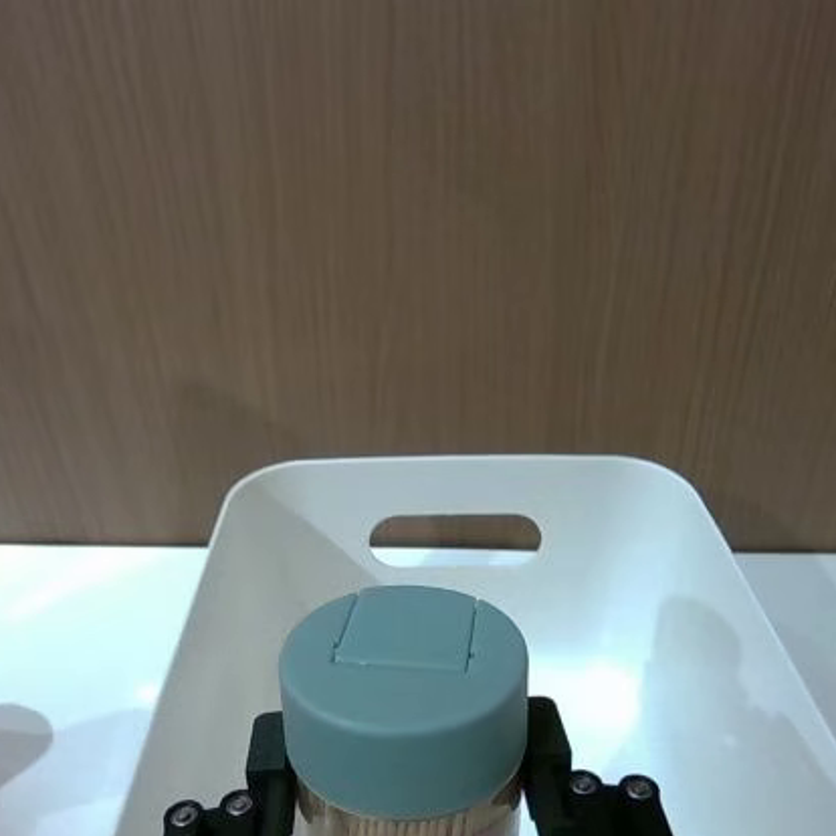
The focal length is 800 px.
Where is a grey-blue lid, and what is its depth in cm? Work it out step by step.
Location: (402, 677)
Edge pixels: (283, 702), (526, 702)
Size in the image = 526 - 283 = 243 px
Physical size ≈ 4.2 cm
Distance from the camera = focal length * physical size / size in the image = 800 * 4.2 / 243 = 13.8 cm
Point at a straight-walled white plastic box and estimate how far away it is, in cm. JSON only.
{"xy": [663, 665], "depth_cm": 34.4}
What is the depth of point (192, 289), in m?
0.402
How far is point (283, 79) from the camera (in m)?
0.345
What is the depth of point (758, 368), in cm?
40.3
